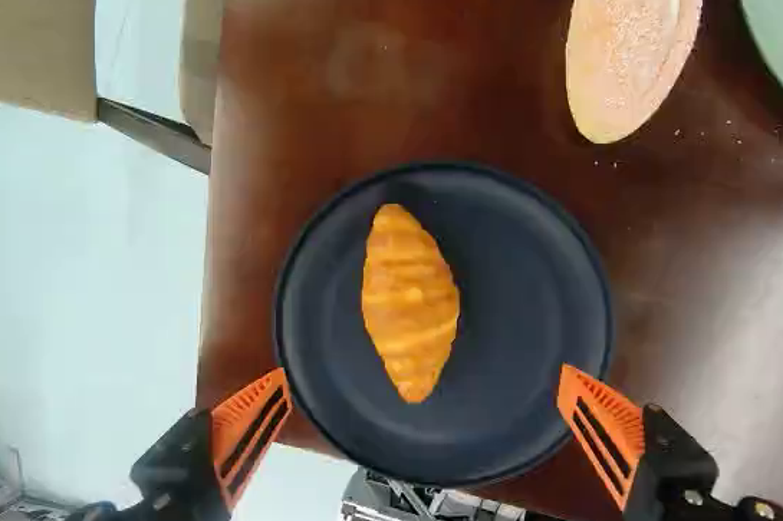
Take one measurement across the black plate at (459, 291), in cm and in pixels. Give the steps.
Actual size: about 25.3 cm
Endpoints: (358, 461), (524, 184)
Apparent size = sqrt((524 - 358)^2 + (461 - 184)^2) = 323 px
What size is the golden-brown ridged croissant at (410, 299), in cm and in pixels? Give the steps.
Actual size: about 13.6 cm
Endpoints: (410, 214), (410, 402)
Apparent size = 402 - 214 = 188 px
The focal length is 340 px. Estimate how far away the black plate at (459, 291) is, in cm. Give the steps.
Distance from the camera = focal length * actual size / apparent size = 340 * 25.3 / 323 = 26.6 cm
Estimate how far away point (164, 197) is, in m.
1.021
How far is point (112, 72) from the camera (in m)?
0.912
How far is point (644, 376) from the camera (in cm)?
26.6
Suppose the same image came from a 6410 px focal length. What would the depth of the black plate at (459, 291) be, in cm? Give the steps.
Distance from the camera = focal length * actual size / apparent size = 6410 * 25.3 / 323 = 502.1 cm
